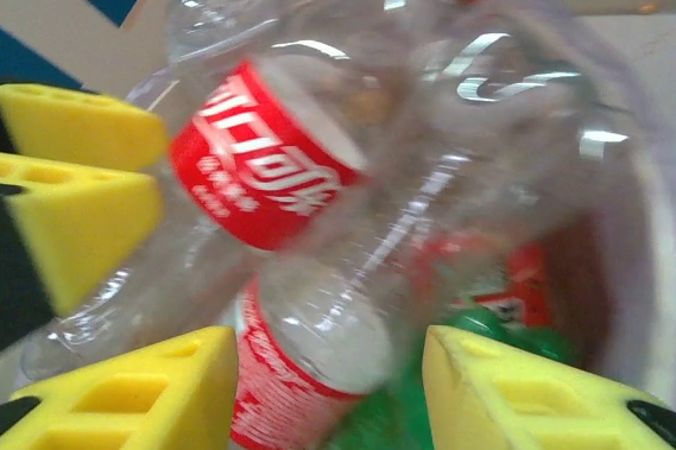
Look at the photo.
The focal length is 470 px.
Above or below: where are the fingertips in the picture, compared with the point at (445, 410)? above
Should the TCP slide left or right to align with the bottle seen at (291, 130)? left
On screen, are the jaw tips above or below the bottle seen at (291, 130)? below
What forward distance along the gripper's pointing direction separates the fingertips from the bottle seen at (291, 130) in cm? about 6.8 cm
